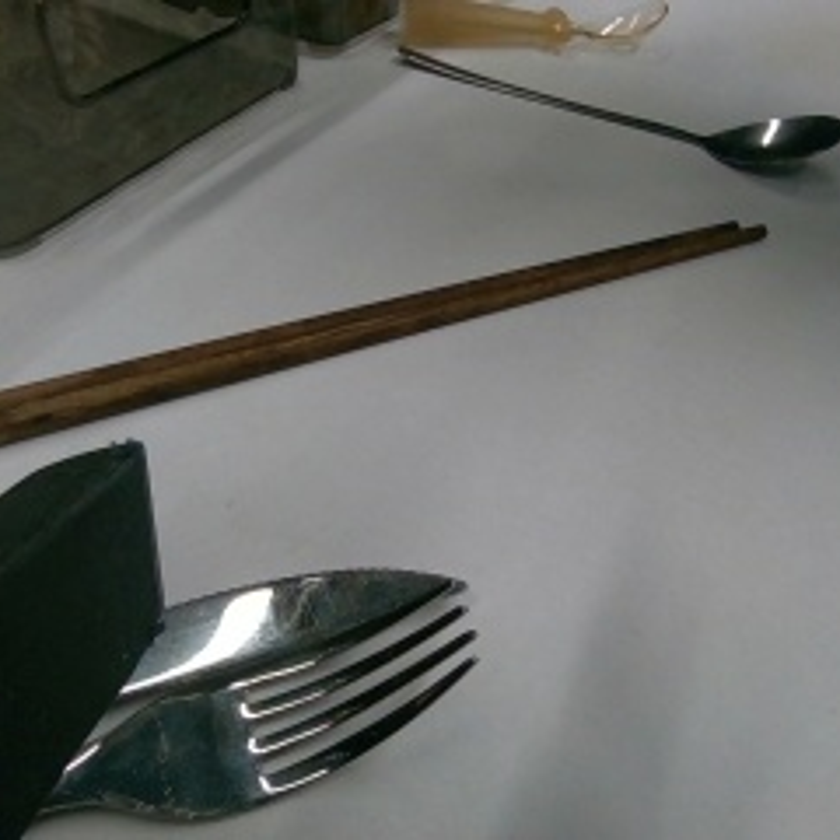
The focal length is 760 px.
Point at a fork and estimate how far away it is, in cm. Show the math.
Location: (183, 764)
Endpoints: (244, 680), (280, 797)
Apparent size = √((280 − 244)² + (797 − 680)²) = 122 px
Actual size ≈ 2.1 cm
Distance = focal length × actual size ÷ apparent size = 760 × 2.1 ÷ 122 = 13.1 cm
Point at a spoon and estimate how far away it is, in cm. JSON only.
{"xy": [771, 145], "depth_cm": 28.9}
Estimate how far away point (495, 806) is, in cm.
13.1
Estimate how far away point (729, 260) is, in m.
0.251
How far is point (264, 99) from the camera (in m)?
0.287
